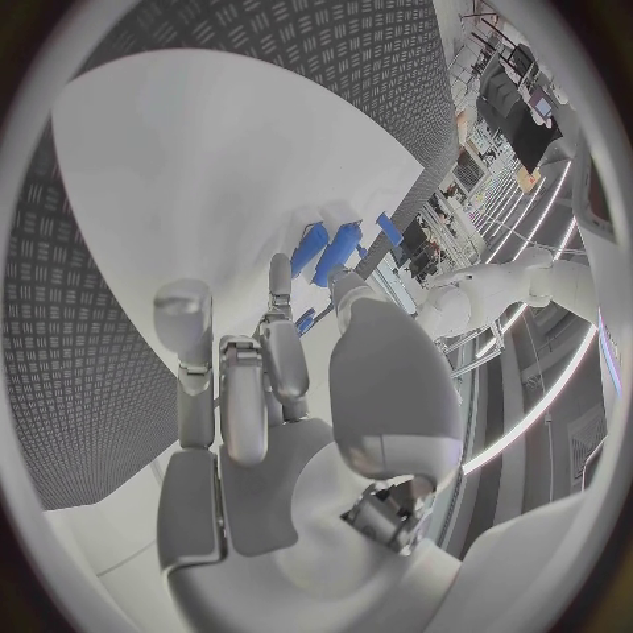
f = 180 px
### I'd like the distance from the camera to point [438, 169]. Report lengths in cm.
29.5 centimeters

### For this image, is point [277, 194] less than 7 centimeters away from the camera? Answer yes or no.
No

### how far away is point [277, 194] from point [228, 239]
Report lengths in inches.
1.3 inches

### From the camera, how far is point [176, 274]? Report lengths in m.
0.074 meters

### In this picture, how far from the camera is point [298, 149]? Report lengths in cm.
7.6 centimeters

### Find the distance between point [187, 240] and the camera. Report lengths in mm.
68 millimeters

